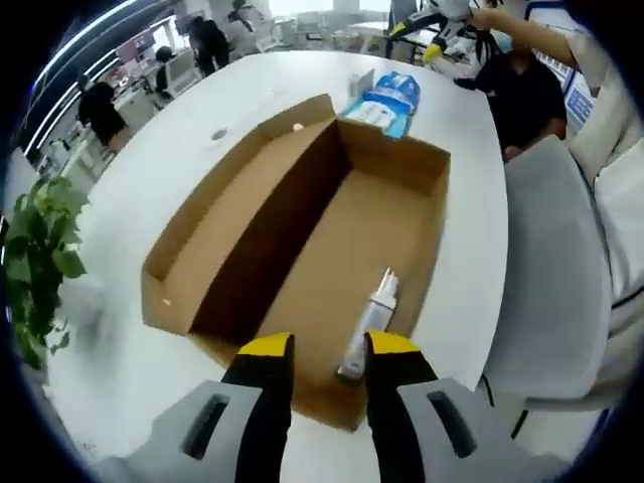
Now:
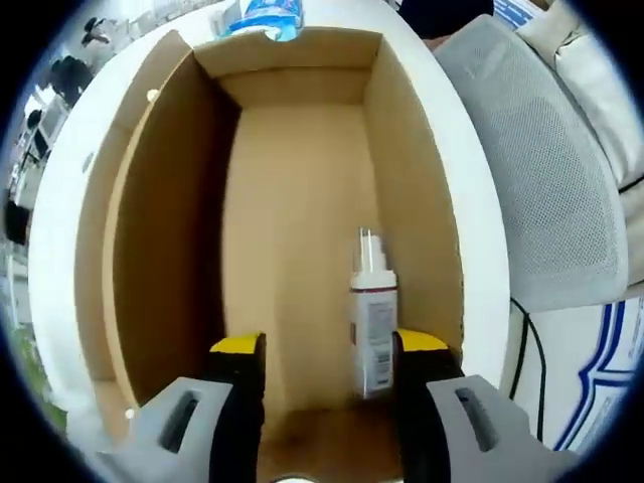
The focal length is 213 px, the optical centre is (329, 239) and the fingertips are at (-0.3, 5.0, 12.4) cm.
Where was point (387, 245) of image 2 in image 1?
[402, 287]
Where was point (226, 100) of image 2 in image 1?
[344, 158]
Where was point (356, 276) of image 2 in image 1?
[375, 292]
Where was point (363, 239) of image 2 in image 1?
[387, 275]
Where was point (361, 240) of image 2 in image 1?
[387, 275]
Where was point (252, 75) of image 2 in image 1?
[366, 151]
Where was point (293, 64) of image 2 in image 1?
[392, 156]
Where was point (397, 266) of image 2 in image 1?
[401, 299]
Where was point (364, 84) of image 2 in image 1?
[433, 184]
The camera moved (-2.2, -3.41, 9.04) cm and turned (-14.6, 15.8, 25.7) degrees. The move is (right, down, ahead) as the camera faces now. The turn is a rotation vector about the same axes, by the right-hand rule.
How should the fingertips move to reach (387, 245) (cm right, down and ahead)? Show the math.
In image 1: (402, 287)
Lens distortion: too large to triangulate
Estimated depth: about 15.1 cm
Right of the camera = (x - centre x) * depth / focal length = (387 - 329) * 15.1 / 213 = 4.1 cm
Down from the camera = (y - centre y) * depth / focal length = (245 - 239) * 15.1 / 213 = 0.4 cm
From the fingertips = (right, down, depth) - fingertips = (4.1, 0.4, 15.1) - (-0.3, 5.0, 12.4) = (4.4, -4.6, 2.7) cm
Between the fingers? no
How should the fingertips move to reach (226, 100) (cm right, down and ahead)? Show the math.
In image 1: (344, 158)
Lens distortion: too large to triangulate
Estimated depth: about 15.6 cm
Right of the camera: about -10.0 cm
Down from the camera: about -13.6 cm
From the fingertips = (right, down, depth) - fingertips = (-10.0, -13.6, 15.6) - (-0.3, 5.0, 12.4) = (-9.7, -18.6, 3.2) cm
Between the fingers? no
